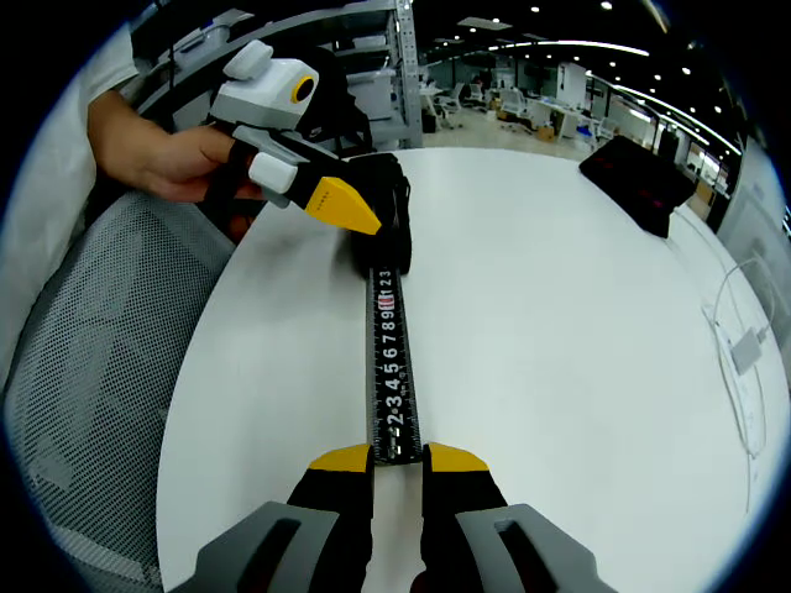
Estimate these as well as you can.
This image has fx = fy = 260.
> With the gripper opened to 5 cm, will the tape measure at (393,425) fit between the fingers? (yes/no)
Yes.
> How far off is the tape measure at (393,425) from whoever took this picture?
11.6 cm.
